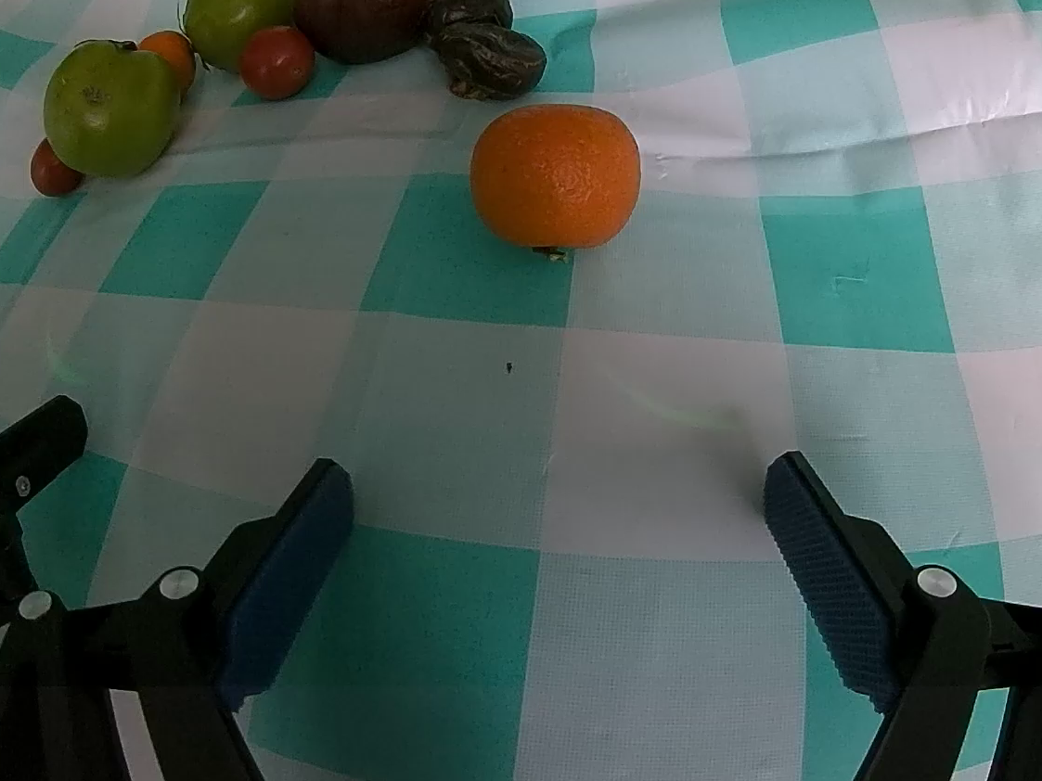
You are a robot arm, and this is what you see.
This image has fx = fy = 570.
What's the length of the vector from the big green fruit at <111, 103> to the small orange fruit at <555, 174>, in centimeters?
15.8 cm
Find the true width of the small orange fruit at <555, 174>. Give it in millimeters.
37 mm
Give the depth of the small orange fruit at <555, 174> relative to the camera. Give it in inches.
4.5 in
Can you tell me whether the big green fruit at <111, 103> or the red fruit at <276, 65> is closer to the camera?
the big green fruit
